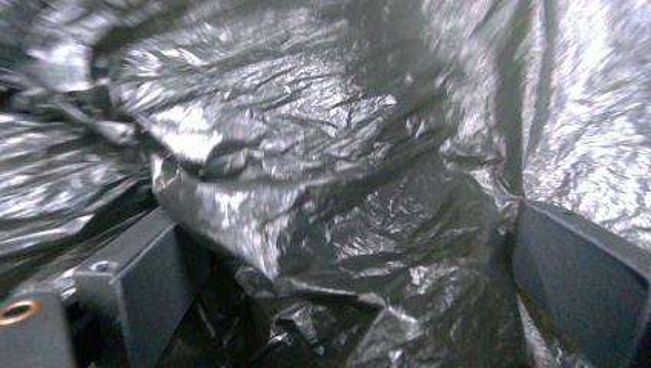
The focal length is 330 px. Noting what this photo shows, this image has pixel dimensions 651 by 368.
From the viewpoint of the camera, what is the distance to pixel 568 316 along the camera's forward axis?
0.250ft

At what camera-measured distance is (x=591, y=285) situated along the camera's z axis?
0.228 feet

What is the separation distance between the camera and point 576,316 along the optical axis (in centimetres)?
7.4

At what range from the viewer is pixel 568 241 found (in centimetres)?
7.5

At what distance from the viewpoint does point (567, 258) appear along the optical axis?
0.247ft
